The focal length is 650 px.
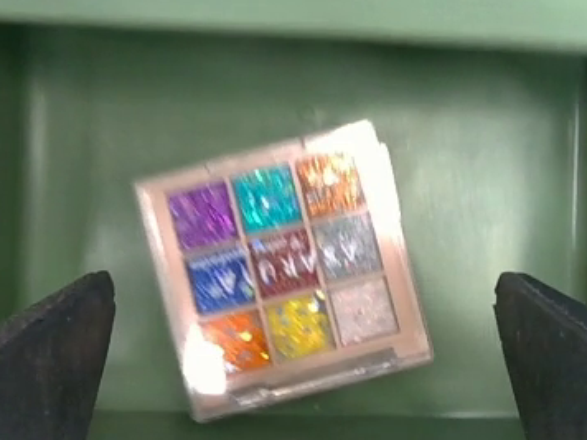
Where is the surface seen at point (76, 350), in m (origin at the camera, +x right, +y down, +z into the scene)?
(-0.042, 0.025, 0.128)

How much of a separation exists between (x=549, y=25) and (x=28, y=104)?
0.177m

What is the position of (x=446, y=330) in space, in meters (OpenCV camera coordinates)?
(0.057, 0.041, 0.241)

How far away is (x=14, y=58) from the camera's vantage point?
0.719ft

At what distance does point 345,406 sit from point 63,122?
14.7 centimetres

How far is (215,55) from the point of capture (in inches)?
9.48

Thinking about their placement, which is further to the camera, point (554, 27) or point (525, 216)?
point (525, 216)

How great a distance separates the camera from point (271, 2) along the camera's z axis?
0.144 meters

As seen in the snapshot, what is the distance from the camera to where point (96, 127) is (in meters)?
0.240

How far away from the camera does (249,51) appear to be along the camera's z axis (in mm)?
241

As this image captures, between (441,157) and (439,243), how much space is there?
3.2 centimetres

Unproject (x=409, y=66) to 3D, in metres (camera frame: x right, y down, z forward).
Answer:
(0.044, -0.058, 0.240)

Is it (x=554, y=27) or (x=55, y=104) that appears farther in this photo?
(x=55, y=104)

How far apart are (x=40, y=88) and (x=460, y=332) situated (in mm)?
178

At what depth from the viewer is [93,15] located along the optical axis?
143 mm

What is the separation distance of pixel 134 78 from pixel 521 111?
0.145m

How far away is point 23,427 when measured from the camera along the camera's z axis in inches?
4.14

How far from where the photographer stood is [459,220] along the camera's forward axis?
240 mm

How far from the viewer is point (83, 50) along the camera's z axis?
9.33 inches

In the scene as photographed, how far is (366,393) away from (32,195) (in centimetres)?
14.1
